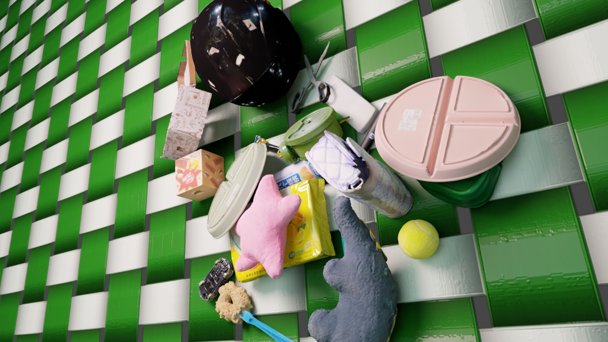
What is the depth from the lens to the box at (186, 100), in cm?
109.2
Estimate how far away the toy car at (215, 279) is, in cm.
97.6
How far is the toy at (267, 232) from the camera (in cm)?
82.8
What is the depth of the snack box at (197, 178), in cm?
106.2
